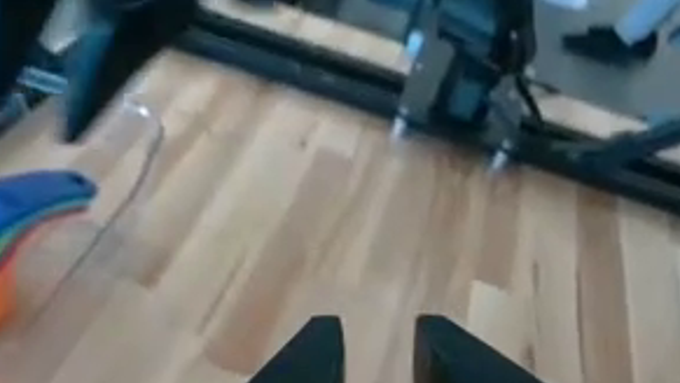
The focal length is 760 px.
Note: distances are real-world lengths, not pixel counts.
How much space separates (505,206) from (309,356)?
65.3 centimetres

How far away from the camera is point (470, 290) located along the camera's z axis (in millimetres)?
613

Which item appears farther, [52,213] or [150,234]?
[150,234]

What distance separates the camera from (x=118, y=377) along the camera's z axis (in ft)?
1.535

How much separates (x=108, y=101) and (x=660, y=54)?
10.706ft

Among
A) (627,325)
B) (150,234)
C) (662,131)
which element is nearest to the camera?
(150,234)

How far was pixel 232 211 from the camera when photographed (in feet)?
2.041

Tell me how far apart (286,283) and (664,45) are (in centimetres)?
317.7

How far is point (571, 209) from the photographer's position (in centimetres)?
74.6

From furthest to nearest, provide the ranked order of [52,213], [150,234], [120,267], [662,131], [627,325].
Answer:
[662,131] → [627,325] → [150,234] → [120,267] → [52,213]

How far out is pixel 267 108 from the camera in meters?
0.762

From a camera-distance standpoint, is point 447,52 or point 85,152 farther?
point 447,52

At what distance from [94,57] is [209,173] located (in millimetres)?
339

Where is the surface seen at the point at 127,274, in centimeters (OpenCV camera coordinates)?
(-15.4, 6.0, 53.9)

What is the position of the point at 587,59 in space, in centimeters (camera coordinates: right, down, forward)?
(97.8, -52.1, 305.2)

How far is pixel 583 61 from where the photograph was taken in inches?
118.90

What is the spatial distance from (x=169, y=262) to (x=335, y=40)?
1.391 feet

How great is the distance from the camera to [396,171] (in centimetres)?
72.7

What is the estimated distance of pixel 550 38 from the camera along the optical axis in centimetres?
311.6

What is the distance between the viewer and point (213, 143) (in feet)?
2.270

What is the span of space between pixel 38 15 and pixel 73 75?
0.200ft

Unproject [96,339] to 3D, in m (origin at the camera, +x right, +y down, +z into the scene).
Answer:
(-0.160, 0.097, 0.487)

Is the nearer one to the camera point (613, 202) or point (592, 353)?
point (592, 353)
